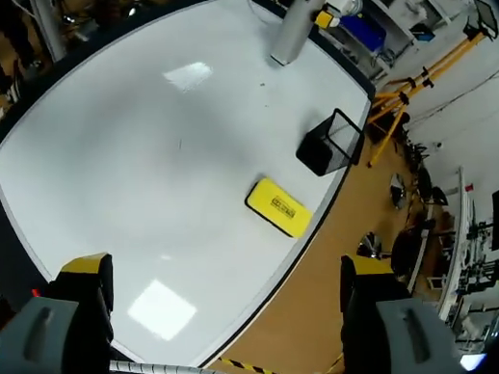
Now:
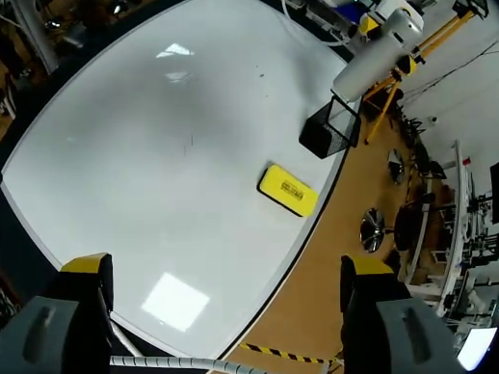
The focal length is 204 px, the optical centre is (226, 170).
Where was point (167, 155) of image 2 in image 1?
[156, 159]
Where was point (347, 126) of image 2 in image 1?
[349, 143]
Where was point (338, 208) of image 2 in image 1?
[335, 230]
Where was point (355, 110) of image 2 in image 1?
[360, 127]
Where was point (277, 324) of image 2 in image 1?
[263, 342]
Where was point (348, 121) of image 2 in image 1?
[351, 138]
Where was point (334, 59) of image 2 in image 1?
[341, 74]
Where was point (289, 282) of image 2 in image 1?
[279, 301]
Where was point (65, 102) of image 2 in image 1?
[65, 95]
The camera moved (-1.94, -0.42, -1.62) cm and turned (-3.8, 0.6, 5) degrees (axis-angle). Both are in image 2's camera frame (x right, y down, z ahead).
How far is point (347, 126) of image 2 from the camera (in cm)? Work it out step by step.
In image 1: (349, 143)
Lens distortion: too large to triangulate
Depth ≈ 35.2 cm
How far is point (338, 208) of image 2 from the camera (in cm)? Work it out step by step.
In image 1: (335, 230)
Lens distortion: too large to triangulate
Depth ≈ 130.5 cm
